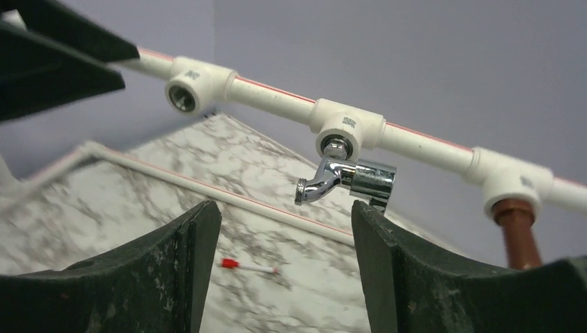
**would 3 centimeters of forward travel leave the gripper short of the chrome faucet at column 365, row 177**
Yep

**Which side would I find the chrome faucet at column 365, row 177 on relative to my fingers, left or right?**
Right

